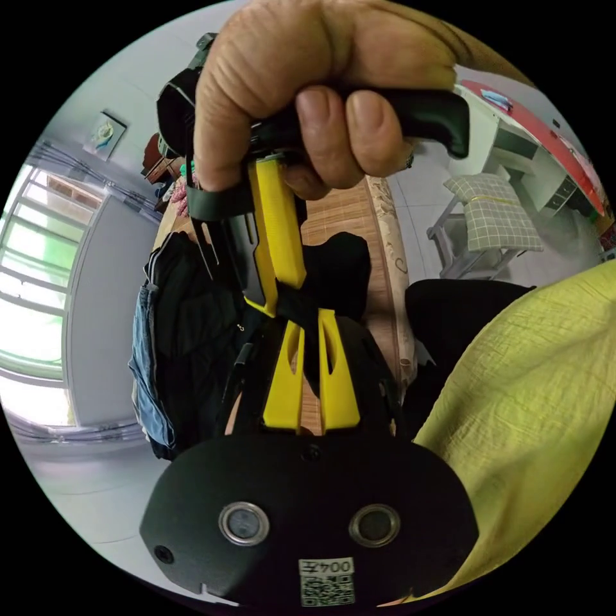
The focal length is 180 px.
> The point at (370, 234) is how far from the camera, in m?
about 0.661 meters
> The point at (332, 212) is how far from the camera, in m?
about 0.738 meters
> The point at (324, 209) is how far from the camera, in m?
about 0.754 meters
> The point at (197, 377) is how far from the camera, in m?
about 0.692 meters
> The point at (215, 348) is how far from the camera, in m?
about 0.718 meters
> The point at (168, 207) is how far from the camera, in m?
about 1.499 meters
